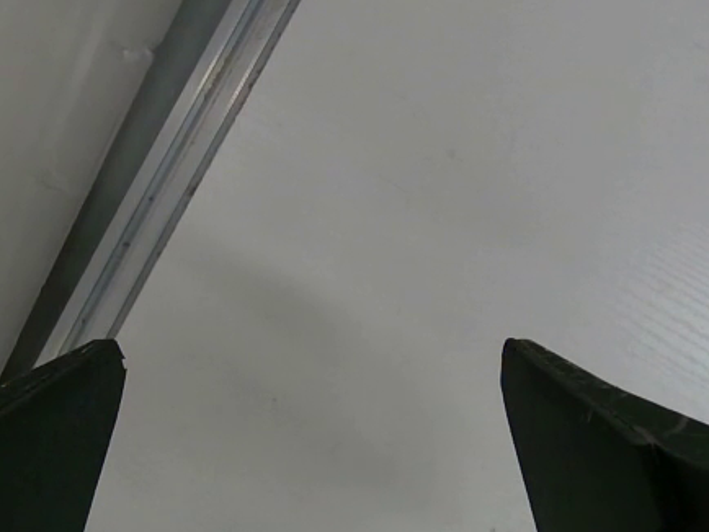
For this image, determine the depth of the spot at [180, 361].
A. 14cm
B. 31cm
B. 31cm

Checking: how far is the spot at [61, 449] from my camera right now?
A. 4cm
B. 12cm
C. 7cm
B. 12cm

How far from the spot at [180, 361] is the spot at [198, 434]?
A. 6cm
B. 4cm
B. 4cm

